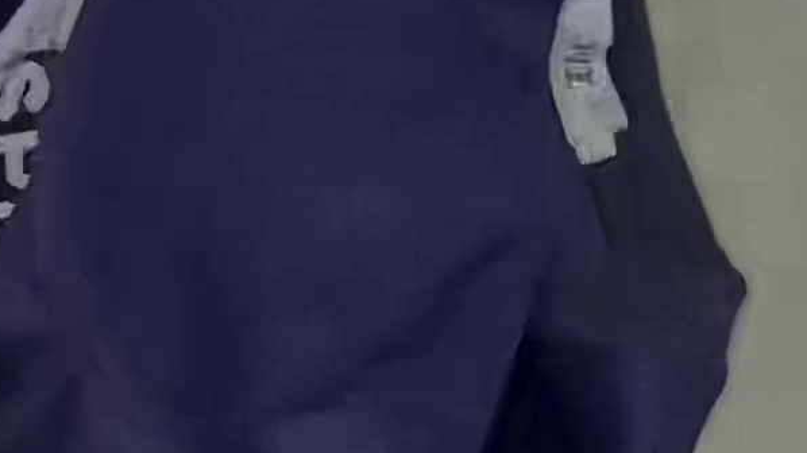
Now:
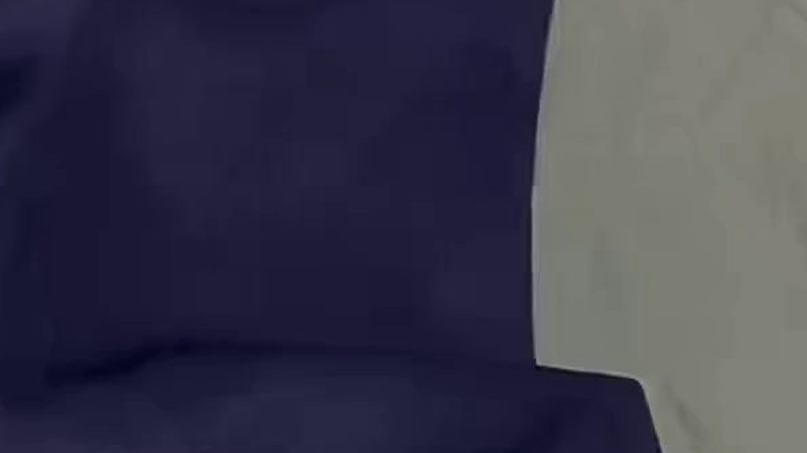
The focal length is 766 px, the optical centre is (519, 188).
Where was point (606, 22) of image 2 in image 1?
out of view
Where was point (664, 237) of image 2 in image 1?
out of view
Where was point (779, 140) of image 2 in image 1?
out of view
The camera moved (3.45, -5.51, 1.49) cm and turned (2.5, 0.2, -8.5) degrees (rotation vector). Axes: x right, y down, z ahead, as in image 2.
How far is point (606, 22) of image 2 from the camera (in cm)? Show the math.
Same point in image 1: out of view, so can't triangulate
Estimated depth ≈ 26.3 cm
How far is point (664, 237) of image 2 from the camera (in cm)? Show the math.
Same point in image 1: out of view, so can't triangulate
Estimated depth ≈ 21.3 cm
